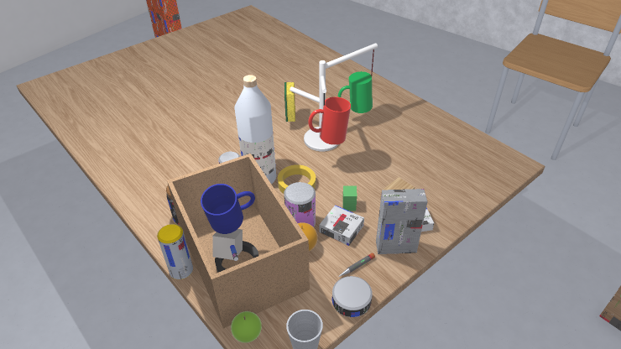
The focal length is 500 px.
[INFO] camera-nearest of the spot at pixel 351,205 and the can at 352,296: The can at 352,296.
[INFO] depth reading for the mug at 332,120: 1.25 m.
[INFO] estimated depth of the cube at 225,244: 1.09 m.
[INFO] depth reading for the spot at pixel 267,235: 1.21 m.
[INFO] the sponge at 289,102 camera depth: 1.44 m.
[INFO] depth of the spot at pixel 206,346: 1.89 m.
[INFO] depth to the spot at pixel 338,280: 1.08 m.
